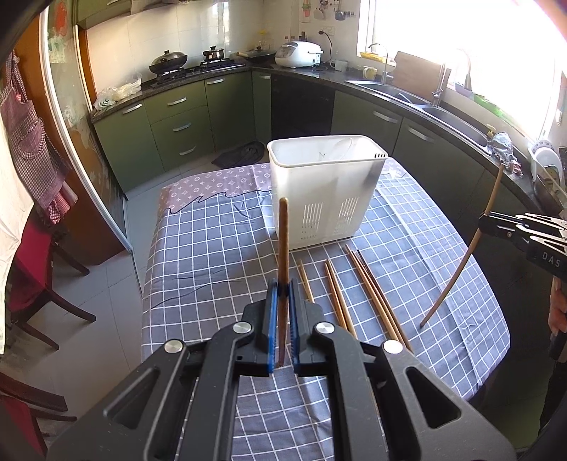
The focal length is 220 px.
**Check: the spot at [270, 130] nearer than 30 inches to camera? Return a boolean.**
False

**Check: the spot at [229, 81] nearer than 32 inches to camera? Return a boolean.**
False

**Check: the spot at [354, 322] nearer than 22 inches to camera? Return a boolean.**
True

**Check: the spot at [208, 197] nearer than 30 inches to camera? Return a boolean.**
True

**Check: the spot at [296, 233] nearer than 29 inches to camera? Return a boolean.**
True

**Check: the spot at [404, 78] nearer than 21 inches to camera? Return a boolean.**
False

